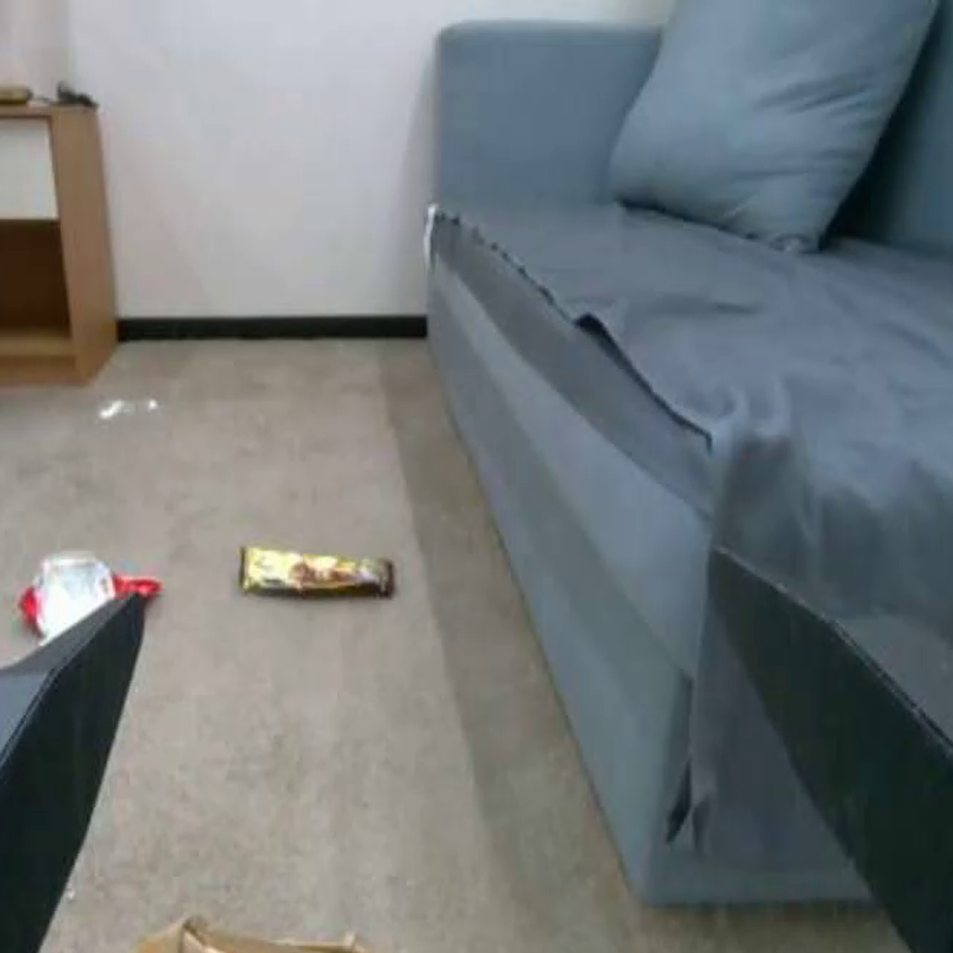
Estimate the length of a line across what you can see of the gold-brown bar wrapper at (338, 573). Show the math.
Actual size ≈ 20.0 cm
Edge pixels: (242, 569), (393, 576)
Size in pixels = √((393 − 242)² + (576 − 569)²) = 151 px
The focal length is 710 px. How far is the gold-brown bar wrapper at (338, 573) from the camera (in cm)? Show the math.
Distance from the camera = focal length × actual size ÷ size in pixels = 710 × 20.0 ÷ 151 = 94.0 cm
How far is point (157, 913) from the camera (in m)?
0.560
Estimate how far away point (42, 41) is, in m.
1.664
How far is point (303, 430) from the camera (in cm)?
140.0
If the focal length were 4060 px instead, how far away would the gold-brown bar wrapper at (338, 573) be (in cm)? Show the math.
Distance from the camera = focal length × actual size ÷ size in pixels = 4060 × 20.0 ÷ 151 = 537.7 cm
